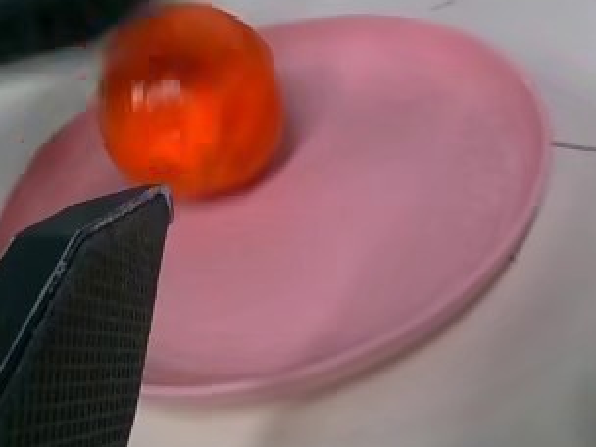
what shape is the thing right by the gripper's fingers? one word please round
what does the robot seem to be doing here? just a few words moving a round red-orange object on or off a plate
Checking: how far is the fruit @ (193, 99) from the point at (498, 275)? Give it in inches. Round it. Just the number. 5
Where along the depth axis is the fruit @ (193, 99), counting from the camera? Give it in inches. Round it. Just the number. 10
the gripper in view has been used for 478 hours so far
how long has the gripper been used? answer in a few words 478 hours
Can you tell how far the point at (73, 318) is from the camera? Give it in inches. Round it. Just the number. 3
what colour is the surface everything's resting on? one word white
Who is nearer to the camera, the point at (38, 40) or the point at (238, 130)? point at (38, 40)
